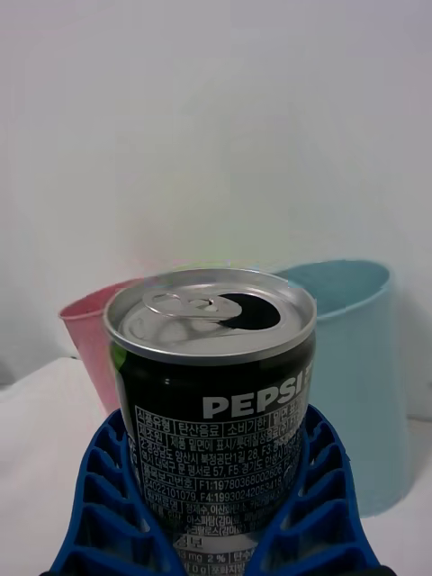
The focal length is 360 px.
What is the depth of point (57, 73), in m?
0.575
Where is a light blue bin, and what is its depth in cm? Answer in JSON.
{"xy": [355, 371], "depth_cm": 29.7}
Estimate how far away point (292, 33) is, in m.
0.367
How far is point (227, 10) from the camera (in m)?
0.397
